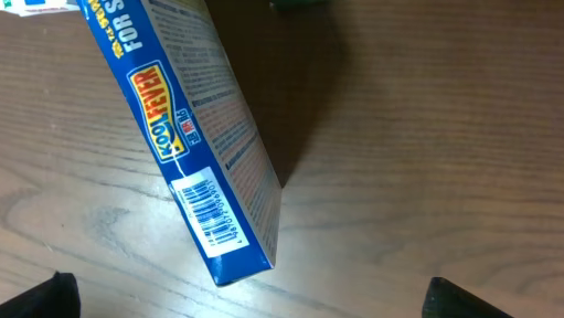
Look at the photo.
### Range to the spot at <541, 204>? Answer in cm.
21.6 cm

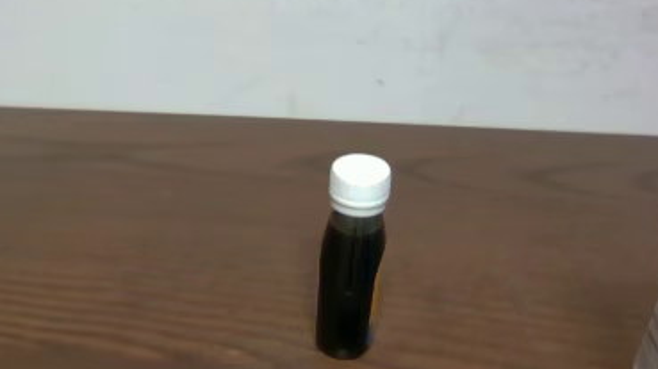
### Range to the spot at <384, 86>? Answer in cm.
59.7 cm

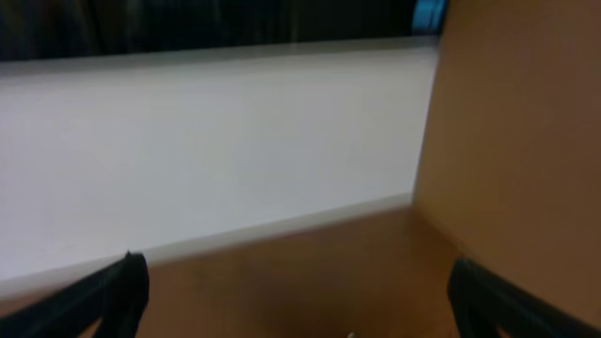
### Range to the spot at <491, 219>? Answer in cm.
59.1 cm

